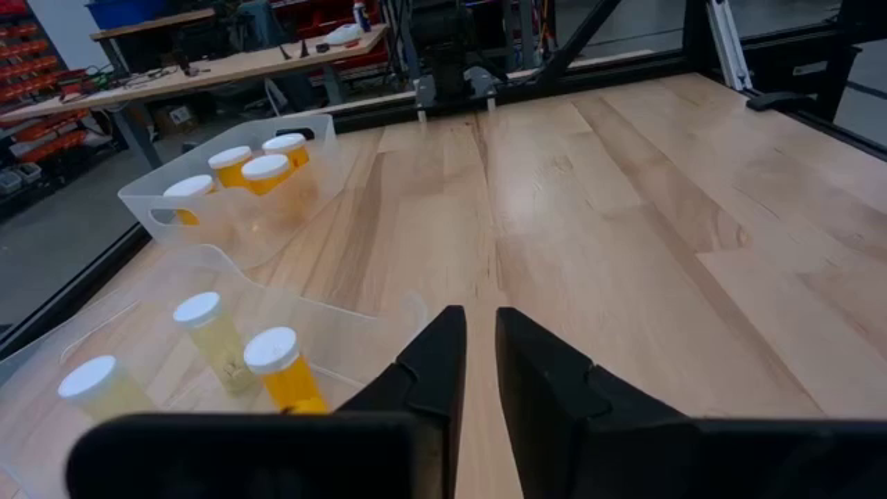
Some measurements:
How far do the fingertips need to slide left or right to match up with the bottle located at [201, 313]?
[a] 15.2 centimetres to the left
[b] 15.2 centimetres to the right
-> [a]
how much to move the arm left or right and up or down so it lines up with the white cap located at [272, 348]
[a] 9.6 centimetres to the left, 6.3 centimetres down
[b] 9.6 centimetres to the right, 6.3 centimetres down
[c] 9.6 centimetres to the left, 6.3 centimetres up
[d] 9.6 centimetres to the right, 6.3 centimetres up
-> [a]
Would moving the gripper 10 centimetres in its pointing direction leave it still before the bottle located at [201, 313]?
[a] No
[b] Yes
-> [b]
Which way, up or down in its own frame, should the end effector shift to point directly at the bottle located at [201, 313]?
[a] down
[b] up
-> [a]
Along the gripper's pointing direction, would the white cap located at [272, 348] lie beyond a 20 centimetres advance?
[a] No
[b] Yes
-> [a]
